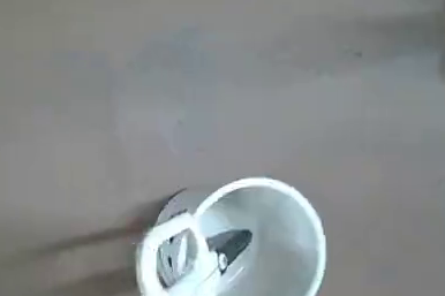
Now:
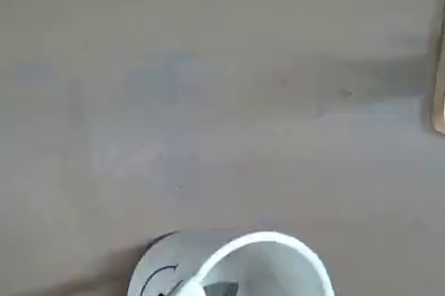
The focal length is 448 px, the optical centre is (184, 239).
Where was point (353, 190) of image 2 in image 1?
[365, 146]
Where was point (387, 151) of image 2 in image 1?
[402, 107]
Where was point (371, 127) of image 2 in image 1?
[384, 84]
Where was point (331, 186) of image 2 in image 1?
[342, 142]
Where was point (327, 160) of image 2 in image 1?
[338, 118]
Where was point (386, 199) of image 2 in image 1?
[401, 154]
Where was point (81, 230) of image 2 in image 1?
[108, 186]
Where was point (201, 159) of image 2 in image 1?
[213, 121]
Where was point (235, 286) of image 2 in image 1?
[247, 233]
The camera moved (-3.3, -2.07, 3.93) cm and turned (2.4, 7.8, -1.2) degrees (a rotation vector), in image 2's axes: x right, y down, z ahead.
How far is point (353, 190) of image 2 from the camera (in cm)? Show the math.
In image 1: (365, 146)
Lens distortion: small
Without the rotation = (365, 146) rotated by (-2.4, -7.8, 1.2) degrees = (298, 172)
Parallax in x = 298 - 353 = -55 px
Pixels from centre = 298 - 184 = 114 px
Depth = (focal length * move right - pixels from centre * move ahead) / parallax = (448 * (-3.3) - 114 * 3.93) / (-55) = (-1478.4 - 448.02) / (-55) = -1926.42 / (-55) = 35.0 cm
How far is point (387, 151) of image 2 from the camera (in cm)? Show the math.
In image 1: (402, 107)
Lens distortion: small
Without the rotation = (402, 107) rotated by (-2.4, -7.8, 1.2) degrees = (331, 137)
Parallax in x = 331 - 387 = -56 px
Pixels from centre = 331 - 184 = 147 px
Depth = (focal length * move right - pixels from centre * move ahead) / parallax = (448 * (-3.3) - 147 * 3.93) / (-56) = (-1478.4 - 577.71) / (-56) = -2056.11 / (-56) = 36.7 cm
